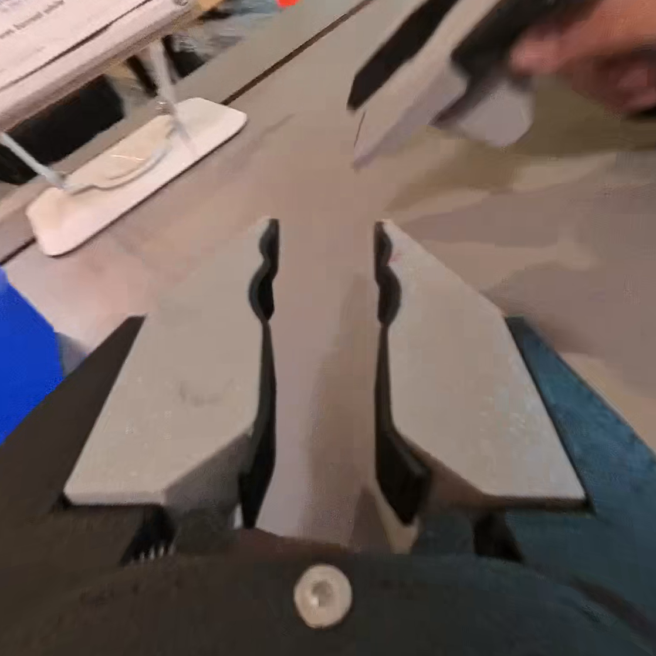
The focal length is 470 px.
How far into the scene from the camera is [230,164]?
40.2cm

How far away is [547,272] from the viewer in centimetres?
22.0

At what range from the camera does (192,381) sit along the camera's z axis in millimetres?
81

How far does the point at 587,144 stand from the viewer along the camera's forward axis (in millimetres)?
258

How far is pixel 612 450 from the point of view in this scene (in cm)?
7.2

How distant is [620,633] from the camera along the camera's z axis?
5.2cm

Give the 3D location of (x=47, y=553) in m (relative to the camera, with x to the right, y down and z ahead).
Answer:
(-0.034, 0.026, 0.061)

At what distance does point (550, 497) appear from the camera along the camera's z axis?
2.64 inches

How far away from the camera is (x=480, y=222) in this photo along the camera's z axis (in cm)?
25.5

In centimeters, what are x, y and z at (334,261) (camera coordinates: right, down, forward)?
(0.4, -4.2, 27.8)

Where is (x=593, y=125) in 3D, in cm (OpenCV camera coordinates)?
(15.8, -12.3, 26.6)

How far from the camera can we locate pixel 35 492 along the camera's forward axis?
2.63 inches
